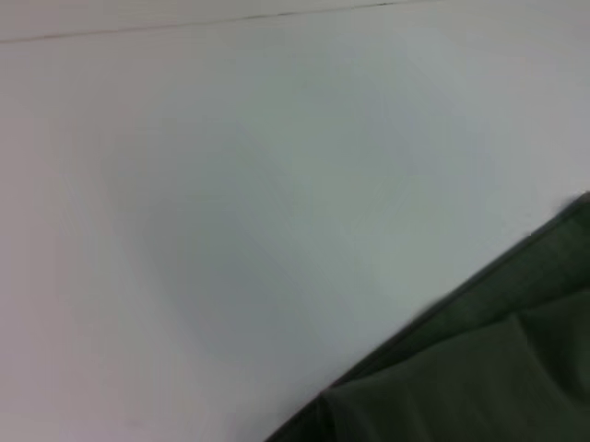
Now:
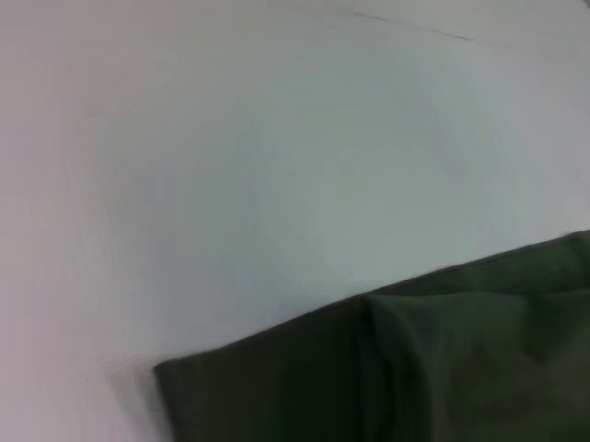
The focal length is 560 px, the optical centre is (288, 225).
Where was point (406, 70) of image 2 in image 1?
[325, 67]
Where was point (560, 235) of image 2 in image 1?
[552, 209]
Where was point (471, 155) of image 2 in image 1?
[424, 146]
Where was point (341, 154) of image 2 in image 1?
[264, 206]
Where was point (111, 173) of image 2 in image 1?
out of view
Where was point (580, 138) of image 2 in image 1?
[546, 76]
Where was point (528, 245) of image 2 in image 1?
[517, 239]
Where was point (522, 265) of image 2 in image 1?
[516, 270]
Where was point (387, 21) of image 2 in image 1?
[291, 14]
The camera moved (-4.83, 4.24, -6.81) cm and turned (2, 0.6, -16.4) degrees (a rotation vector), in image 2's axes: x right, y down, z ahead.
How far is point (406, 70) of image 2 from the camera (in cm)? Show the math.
In image 1: (325, 67)
Lens distortion: small
Without the rotation = (325, 67) rotated by (-2, -0.6, 16.4) degrees = (359, 104)
Shift in x = 359 - 406 = -47 px
Pixels from centre = 359 - 288 = 71 px
Depth = (focal length × move right - pixels from centre × move ahead) / shift = (560 × (-4.83) - 71 × (-6.81)) / (-47) = (-2704.8 - (-483.51)) / (-47) = -2221.29 / (-47) = 47.3 cm
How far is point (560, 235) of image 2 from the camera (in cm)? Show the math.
In image 1: (552, 209)
Lens distortion: small
Without the rotation = (552, 209) rotated by (-2, -0.6, 16.4) degrees = (536, 302)
Shift in y = 302 - 235 = 67 px
Pixels from centre = 302 - 225 = 77 px
Depth = (focal length × move down - pixels from centre × move ahead) / shift = (560 × 4.24 - 77 × (-6.81)) / 67 = (2374.4 - (-524.37)) / 67 = 2898.77 / 67 = 43.3 cm
